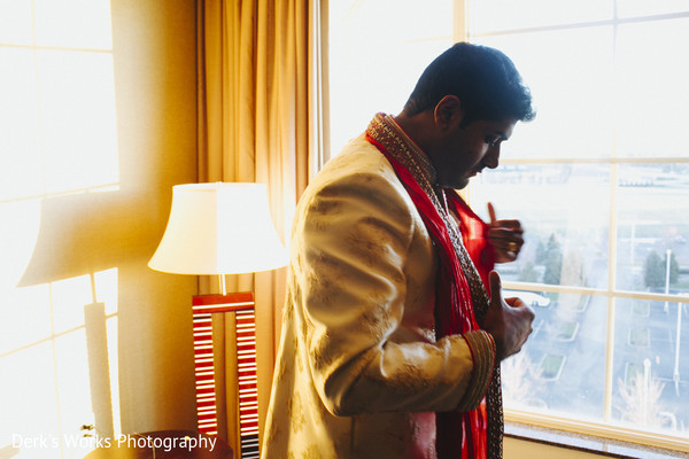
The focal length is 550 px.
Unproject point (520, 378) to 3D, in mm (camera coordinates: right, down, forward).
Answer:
(766, 646, 2391)

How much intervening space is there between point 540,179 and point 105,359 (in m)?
1.94

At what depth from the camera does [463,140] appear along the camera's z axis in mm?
1096

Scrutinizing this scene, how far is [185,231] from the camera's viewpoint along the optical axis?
1.95m

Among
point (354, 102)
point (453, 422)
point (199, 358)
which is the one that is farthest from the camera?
point (354, 102)

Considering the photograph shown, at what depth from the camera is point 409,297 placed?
990 mm

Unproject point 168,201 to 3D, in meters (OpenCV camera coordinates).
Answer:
(-0.81, -0.13, 2.52)

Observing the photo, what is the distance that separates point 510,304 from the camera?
45.9 inches

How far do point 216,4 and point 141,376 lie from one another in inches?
67.4

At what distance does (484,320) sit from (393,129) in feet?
1.38

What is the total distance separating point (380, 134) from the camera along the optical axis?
1104mm

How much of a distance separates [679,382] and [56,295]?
2.37 metres

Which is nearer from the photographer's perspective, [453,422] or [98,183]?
[453,422]

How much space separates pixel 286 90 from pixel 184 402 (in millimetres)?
1565

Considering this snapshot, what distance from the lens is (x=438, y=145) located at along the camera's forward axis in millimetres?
1108

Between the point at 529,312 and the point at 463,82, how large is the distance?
47cm

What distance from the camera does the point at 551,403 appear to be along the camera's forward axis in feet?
7.72

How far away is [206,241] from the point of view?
6.34ft

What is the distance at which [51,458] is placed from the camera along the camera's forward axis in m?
1.98

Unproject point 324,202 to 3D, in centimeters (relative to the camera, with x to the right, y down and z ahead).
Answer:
(-3, -4, 90)

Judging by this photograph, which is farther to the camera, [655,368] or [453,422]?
[655,368]

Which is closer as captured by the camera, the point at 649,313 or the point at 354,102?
the point at 649,313

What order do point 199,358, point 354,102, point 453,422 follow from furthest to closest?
point 354,102
point 199,358
point 453,422
